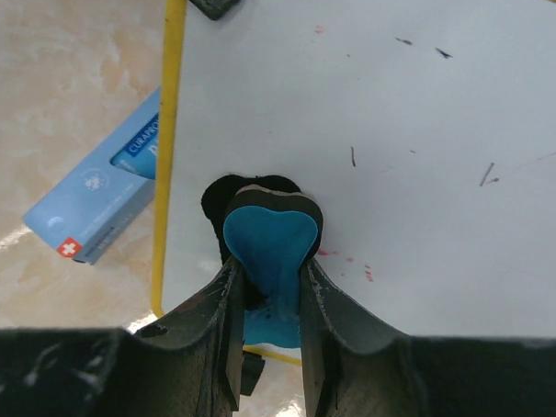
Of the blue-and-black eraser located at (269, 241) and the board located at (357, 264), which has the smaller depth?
The blue-and-black eraser
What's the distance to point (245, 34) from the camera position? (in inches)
4.4 inches
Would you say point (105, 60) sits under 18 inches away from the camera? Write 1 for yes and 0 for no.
1
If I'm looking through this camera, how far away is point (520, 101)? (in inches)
4.5 inches
